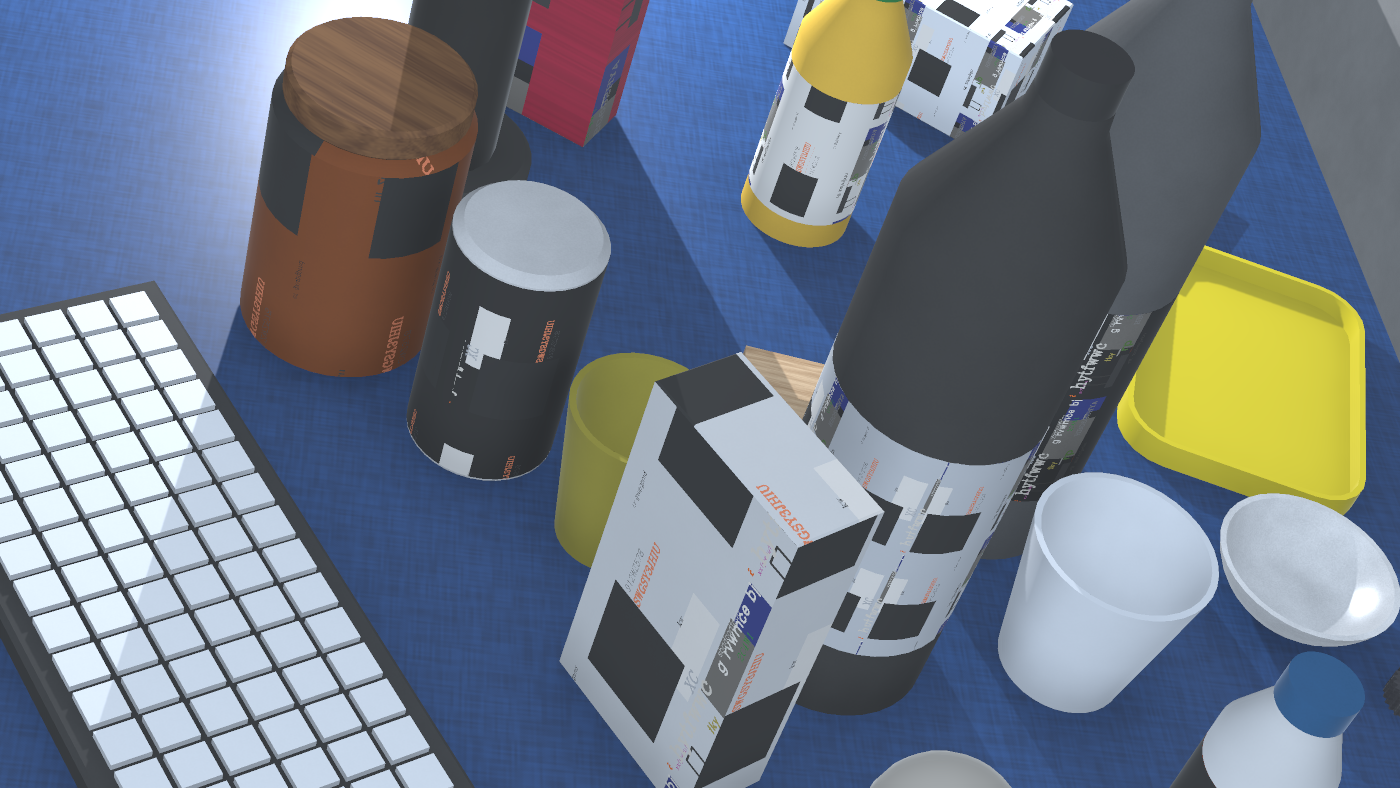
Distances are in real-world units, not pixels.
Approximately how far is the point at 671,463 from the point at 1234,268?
51.3cm

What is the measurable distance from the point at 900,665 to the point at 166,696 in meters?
0.293

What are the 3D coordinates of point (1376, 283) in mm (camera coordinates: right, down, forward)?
(500, -82, 1656)

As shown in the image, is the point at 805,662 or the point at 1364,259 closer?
the point at 805,662

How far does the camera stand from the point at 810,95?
1.089 meters

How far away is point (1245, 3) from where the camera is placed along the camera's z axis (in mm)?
849

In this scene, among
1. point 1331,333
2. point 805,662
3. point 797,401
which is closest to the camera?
point 805,662

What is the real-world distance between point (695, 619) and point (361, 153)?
0.785 ft

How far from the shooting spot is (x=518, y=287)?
2.930 feet

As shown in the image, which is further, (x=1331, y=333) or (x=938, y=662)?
(x=1331, y=333)

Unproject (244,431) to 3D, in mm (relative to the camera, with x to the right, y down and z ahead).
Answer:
(-191, 16, 941)

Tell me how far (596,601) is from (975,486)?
0.512ft

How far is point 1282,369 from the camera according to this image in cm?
117.3

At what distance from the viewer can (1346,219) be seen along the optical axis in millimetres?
1713

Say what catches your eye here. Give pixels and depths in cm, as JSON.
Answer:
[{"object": "cup", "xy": [1118, 567], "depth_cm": 98.5}, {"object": "box", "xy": [716, 577], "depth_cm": 80.9}]

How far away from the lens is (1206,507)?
1085 mm

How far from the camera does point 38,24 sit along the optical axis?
3.664 feet

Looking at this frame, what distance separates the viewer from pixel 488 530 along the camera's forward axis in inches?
37.64
